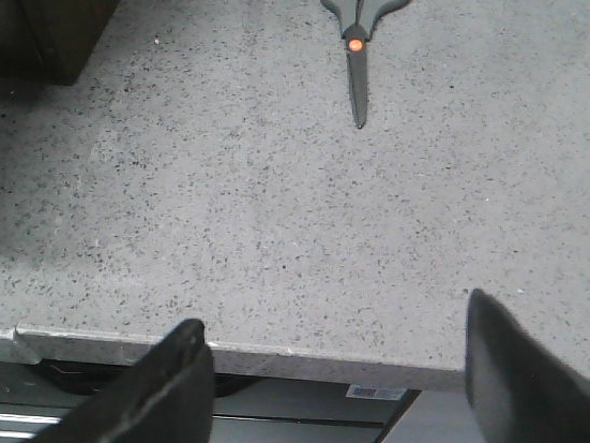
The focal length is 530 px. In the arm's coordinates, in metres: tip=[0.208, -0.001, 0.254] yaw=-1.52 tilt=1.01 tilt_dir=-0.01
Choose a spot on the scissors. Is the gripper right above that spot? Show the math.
Scissors: at (357, 28)
Where the gripper would land: below the image
Gap right in the image ≈ 0.028 m
Gap up in the image ≈ 0.316 m
Image right, in the arm's axes = (cos(yaw), sin(yaw)) = (cos(-1.52), sin(-1.52)) = (0.051, -0.999)
Image up, in the arm's axes = (-sin(yaw), cos(yaw)) = (0.999, 0.051)
Move = gap right × image right + gap up × image up = 0.028 × (0.051, -0.999) + 0.316 × (0.999, 0.051) = (0.317, -0.012) m
New position = tip + move = (0.208, -0.001) + (0.317, -0.012) = (0.525, -0.013) m
Length of the move = √(0.317² + (-0.012)²) = 0.317 m
Lined up (within 0.02 m)? 0.317 ≥ 0.02, so no
